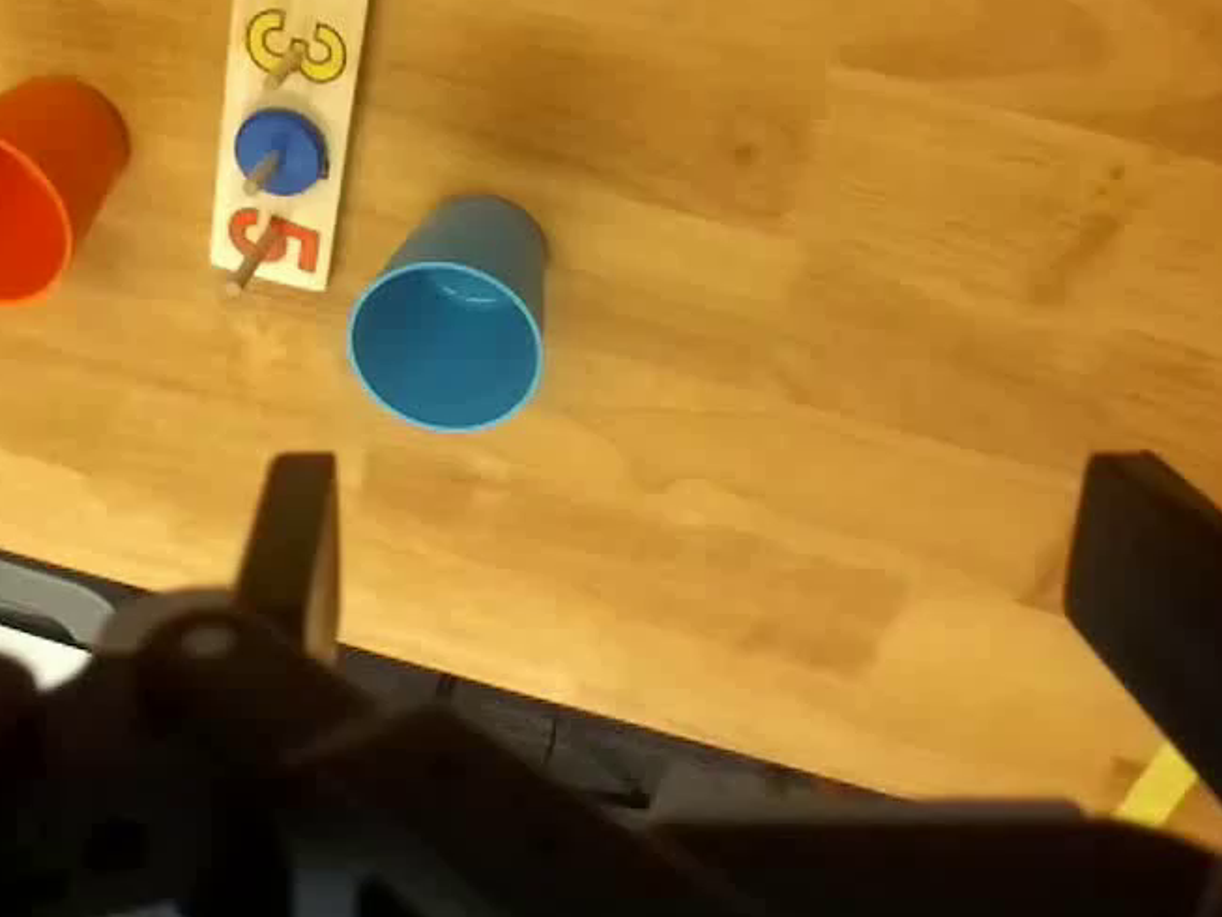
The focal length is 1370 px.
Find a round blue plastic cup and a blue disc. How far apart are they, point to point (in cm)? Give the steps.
Round blue plastic cup: at (444, 319), depth ≈ 60.2 cm
Blue disc: at (279, 131), depth ≈ 56.2 cm
Offset across the image ≈ 10.1 cm
Depth offset = 60.2 − 56.2 = 4.0 cm
Total distance = √(offset across the image² + depth offset²) = √(10.1² + 4.0²) = 10.9 cm
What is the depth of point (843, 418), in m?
0.613
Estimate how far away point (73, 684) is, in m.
0.116
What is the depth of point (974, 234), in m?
0.555
